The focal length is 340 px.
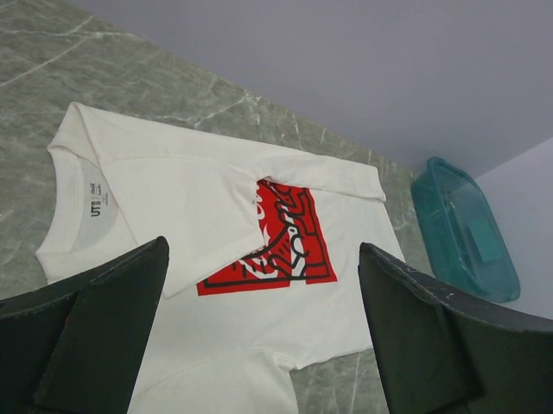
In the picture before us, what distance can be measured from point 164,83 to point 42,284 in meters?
0.383

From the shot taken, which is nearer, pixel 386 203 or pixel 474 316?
pixel 474 316

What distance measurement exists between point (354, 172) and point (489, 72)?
335 mm

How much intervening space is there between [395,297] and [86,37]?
635mm

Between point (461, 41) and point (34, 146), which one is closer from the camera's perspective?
point (34, 146)

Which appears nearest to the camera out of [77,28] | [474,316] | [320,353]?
[474,316]

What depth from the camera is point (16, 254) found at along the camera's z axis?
358 mm

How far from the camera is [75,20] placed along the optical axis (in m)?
0.547

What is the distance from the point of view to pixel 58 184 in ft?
1.356

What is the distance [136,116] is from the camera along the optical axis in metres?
0.523

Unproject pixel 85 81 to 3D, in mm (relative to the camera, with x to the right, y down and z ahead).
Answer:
(-285, -192, 502)

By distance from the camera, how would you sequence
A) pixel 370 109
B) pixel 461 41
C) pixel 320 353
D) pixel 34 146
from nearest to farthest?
pixel 34 146
pixel 320 353
pixel 461 41
pixel 370 109

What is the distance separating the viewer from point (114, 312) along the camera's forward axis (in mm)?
102

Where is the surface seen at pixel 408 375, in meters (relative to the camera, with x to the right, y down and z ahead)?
(0.037, 0.047, 0.094)

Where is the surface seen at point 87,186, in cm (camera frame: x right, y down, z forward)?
(-23.9, -2.9, 42.9)

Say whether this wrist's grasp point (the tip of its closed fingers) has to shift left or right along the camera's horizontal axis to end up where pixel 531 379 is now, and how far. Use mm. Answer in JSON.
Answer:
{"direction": "right", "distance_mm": 46}

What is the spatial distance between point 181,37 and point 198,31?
3.6 centimetres

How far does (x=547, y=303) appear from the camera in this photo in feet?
2.488

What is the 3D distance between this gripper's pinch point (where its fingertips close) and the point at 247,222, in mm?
392

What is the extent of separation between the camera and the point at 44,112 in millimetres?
446

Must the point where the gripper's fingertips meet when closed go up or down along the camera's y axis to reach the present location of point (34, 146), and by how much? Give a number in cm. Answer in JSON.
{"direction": "up", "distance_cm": 9.7}

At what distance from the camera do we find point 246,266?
505mm

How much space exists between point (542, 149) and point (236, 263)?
2.801 ft

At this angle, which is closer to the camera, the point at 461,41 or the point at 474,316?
the point at 474,316

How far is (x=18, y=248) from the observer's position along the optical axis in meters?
0.361

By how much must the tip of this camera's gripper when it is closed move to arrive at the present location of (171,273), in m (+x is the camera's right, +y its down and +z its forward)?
(-0.128, 0.066, 0.287)

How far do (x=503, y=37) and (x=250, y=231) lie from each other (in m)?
0.588
